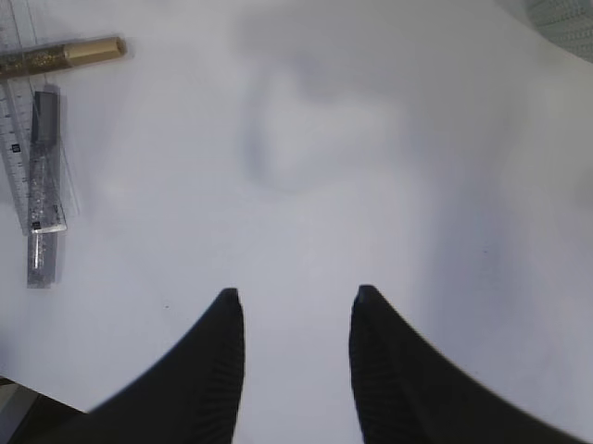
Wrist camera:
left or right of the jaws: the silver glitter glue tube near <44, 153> Left.
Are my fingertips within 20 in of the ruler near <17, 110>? Yes.
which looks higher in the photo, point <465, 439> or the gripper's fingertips The gripper's fingertips.
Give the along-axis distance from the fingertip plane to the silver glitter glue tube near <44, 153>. About 182 mm.
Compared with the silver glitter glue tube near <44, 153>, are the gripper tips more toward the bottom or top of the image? Bottom.
